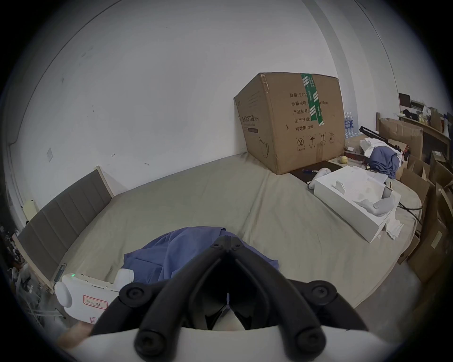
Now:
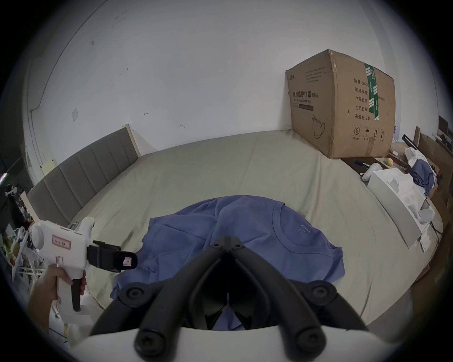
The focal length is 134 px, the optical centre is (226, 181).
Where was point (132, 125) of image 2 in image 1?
[103, 167]
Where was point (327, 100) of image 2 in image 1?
[266, 122]
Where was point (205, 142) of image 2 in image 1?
[168, 177]
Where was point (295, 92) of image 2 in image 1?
[243, 116]
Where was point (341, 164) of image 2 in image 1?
[288, 178]
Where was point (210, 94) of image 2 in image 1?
[167, 131]
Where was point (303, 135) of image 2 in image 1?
[256, 156]
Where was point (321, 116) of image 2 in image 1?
[264, 137]
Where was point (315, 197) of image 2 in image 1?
[255, 217]
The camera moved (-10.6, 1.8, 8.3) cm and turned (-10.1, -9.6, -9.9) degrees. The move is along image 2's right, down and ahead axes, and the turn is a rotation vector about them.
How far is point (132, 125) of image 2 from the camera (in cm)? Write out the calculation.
Same point in image 1: (103, 167)
Lens distortion: too large to triangulate
Depth by eye ≈ 107.7 cm
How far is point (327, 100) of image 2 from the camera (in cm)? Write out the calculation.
Same point in image 1: (266, 122)
Lens distortion: too large to triangulate
Depth by eye ≈ 40.5 cm
